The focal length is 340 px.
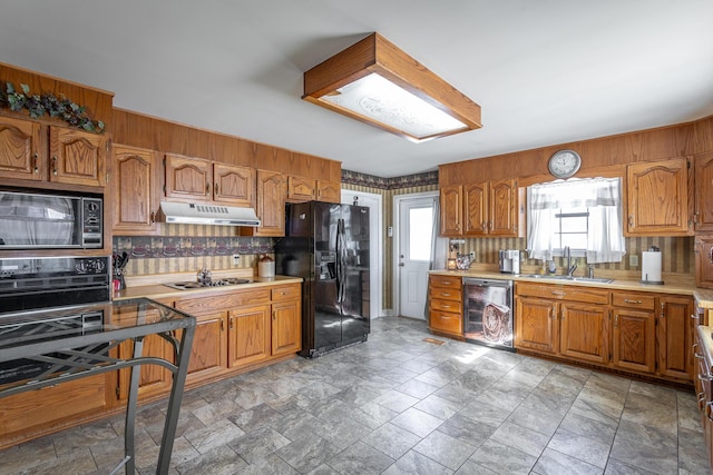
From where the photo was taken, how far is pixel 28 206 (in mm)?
2230

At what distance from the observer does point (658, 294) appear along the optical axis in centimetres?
307

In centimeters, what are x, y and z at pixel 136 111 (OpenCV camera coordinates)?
(-192, -110, 295)

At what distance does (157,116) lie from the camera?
10.0 ft

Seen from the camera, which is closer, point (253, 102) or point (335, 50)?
point (335, 50)

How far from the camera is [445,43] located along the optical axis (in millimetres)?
1932

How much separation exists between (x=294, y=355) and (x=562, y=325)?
2.94 m

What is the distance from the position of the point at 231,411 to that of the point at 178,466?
25.9 inches

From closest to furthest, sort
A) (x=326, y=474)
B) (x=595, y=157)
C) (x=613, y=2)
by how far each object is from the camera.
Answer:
(x=613, y=2) < (x=326, y=474) < (x=595, y=157)

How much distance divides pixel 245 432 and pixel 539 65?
3.13 metres

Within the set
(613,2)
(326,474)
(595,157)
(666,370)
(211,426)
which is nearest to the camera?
(613,2)

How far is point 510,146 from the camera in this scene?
3965mm

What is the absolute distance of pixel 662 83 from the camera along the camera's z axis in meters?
2.39

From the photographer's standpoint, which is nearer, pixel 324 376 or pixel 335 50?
pixel 335 50

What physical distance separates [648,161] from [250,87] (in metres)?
3.83

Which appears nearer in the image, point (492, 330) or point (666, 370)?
point (666, 370)

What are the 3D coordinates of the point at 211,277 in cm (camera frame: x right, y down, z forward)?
(-154, 43, 358)

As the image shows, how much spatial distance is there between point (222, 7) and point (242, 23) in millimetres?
136

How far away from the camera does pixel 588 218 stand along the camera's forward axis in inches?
154

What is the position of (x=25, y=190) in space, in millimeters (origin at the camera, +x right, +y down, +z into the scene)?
(-2216, -313, 2260)

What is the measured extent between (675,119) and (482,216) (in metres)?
2.02

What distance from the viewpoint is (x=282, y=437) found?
229 cm

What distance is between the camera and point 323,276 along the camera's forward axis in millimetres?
3879
